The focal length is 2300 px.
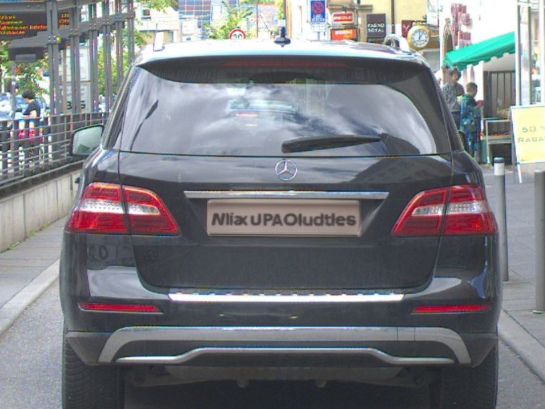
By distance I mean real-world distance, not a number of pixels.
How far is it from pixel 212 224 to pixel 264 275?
304mm

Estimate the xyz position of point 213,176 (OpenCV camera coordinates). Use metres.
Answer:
(-0.24, -0.11, 9.31)

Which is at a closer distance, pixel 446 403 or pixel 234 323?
pixel 234 323

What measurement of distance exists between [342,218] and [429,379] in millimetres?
1101

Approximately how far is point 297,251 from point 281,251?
8 cm

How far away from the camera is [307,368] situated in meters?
9.29

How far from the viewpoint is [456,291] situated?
929 centimetres

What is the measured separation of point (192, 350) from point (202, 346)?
0.14 feet

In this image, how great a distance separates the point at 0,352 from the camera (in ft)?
42.8

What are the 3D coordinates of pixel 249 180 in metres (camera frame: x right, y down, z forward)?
(-0.10, -0.10, 9.29)

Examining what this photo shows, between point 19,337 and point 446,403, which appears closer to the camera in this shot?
point 446,403

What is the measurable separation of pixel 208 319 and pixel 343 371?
60 centimetres

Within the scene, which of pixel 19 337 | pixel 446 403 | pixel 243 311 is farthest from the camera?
pixel 19 337

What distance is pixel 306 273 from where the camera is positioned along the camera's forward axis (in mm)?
9235

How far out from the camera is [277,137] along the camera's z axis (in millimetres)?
9360

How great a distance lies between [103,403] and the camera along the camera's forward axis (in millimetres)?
9900

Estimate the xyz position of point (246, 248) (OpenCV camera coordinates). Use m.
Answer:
(-0.11, 0.18, 9.32)

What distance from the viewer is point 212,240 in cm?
932

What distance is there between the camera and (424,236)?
936 centimetres

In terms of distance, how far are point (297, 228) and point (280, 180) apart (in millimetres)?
221

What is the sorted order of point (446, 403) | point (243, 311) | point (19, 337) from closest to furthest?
point (243, 311), point (446, 403), point (19, 337)

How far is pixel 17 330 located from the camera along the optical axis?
46.4ft

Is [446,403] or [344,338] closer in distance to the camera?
[344,338]
